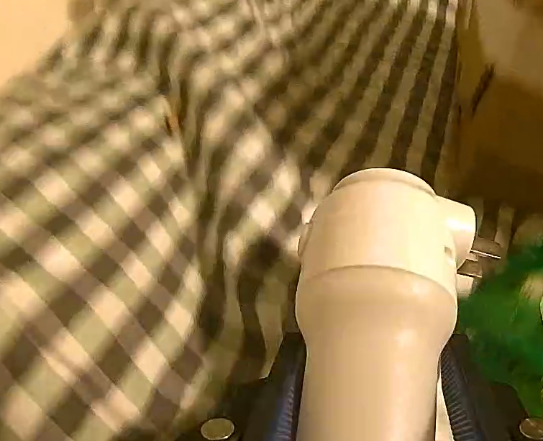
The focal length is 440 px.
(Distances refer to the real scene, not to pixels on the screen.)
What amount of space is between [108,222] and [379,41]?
0.256 meters

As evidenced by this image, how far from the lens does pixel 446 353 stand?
10.1 centimetres

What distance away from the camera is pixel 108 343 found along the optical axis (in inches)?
4.28

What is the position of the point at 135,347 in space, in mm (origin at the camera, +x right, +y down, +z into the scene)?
(-39, 34, 115)

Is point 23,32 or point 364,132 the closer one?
point 364,132

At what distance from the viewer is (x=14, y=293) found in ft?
0.318

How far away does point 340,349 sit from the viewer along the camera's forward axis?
0.095 meters

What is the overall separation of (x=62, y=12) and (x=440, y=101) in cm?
34.0

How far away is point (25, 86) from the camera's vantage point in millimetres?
163

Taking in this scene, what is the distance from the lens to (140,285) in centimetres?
12.8

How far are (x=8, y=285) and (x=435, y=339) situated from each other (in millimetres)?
107

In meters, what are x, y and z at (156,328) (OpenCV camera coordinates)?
(-0.034, 0.030, 0.124)

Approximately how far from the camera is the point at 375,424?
0.085m

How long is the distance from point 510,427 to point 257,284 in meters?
0.096

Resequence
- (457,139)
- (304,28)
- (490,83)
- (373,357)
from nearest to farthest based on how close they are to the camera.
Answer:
1. (373,357)
2. (490,83)
3. (457,139)
4. (304,28)

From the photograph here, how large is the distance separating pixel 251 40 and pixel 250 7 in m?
0.027

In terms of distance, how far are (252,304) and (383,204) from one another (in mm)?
59

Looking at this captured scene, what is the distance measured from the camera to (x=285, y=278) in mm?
155

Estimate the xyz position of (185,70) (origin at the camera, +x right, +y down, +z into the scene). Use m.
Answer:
(-0.041, -0.067, 0.190)

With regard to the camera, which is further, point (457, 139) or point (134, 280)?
point (457, 139)

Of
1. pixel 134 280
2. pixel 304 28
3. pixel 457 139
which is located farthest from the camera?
pixel 304 28

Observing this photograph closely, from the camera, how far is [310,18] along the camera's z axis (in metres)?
0.314
